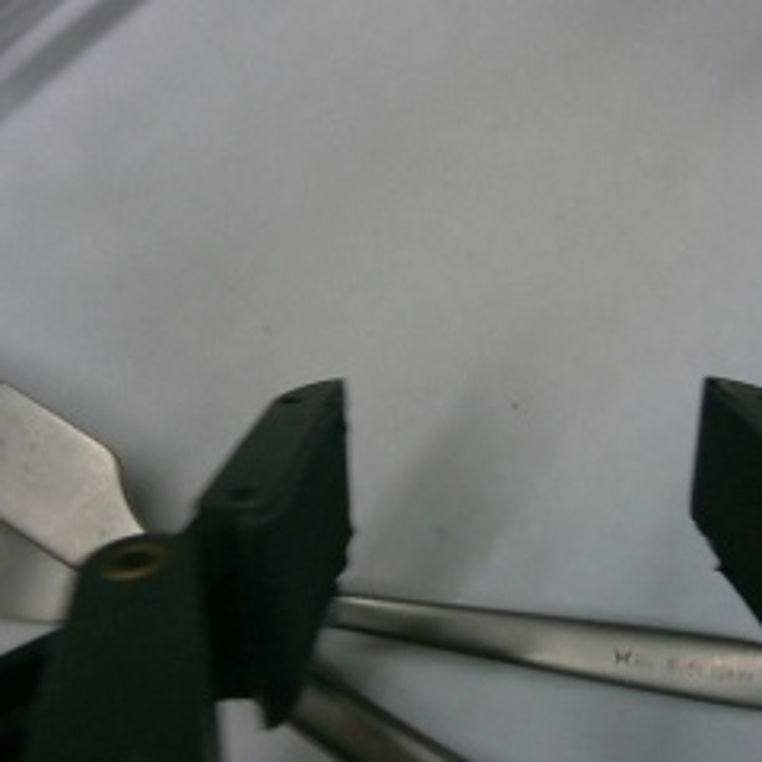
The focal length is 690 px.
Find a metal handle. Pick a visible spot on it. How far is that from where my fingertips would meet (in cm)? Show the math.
Where the fingertips would meet: pixel (528, 427), depth ≈ 11.4 cm
Metal handle: pixel (700, 668), depth ≈ 14.0 cm
Ahead = object depth − fingertip depth = 14.0 − 11.4 = 2.6 cm
Right of the fingertips ≈ 3.7 cm
Down from the fingertips ≈ 5.1 cm
Total distance = √(ahead² + right² + down²) = √(2.6² + 3.7² + 5.1²) = 6.8 cm
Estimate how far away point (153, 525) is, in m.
0.13
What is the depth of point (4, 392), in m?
0.12
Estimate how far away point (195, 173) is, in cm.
15.5
